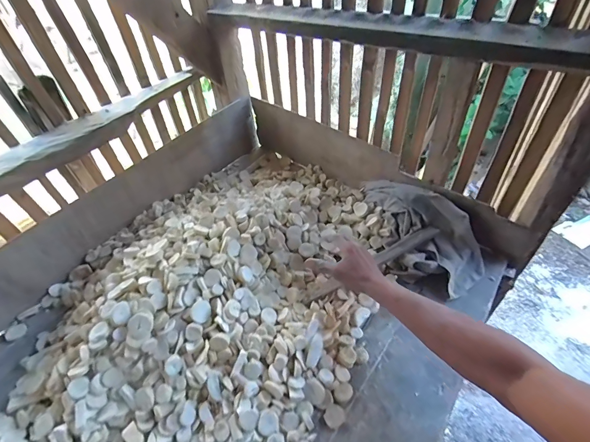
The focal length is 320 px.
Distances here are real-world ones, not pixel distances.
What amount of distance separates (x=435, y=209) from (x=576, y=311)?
1312 mm

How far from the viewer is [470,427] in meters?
1.172

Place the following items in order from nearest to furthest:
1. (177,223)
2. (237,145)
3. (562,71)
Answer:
1. (562,71)
2. (177,223)
3. (237,145)

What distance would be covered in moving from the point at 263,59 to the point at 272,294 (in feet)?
2.106

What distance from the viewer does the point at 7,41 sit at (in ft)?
1.922

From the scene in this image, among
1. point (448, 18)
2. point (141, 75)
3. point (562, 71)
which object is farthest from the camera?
point (141, 75)

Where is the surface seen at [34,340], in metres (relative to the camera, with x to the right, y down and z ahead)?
(-0.535, 0.245, 0.659)

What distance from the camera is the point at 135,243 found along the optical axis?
0.675m

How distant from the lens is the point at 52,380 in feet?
1.755

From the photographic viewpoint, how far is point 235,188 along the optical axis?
865mm

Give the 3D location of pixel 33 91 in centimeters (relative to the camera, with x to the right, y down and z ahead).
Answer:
(-53.6, -26.6, 65.7)

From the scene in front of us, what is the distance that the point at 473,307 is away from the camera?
605mm

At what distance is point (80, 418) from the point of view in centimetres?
49.5

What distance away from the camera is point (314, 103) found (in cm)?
86.5

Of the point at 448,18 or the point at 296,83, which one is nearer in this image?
the point at 448,18

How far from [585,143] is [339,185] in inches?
20.01

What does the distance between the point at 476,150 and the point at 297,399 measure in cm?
59.9

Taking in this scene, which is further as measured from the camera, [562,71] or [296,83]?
[296,83]

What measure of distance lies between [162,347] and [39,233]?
0.399 m

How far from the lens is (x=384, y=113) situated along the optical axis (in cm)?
76.8

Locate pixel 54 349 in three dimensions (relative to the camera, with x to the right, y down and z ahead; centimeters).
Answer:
(-44.7, 23.9, 59.6)

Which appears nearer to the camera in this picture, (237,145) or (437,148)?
(437,148)

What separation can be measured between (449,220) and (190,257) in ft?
1.725
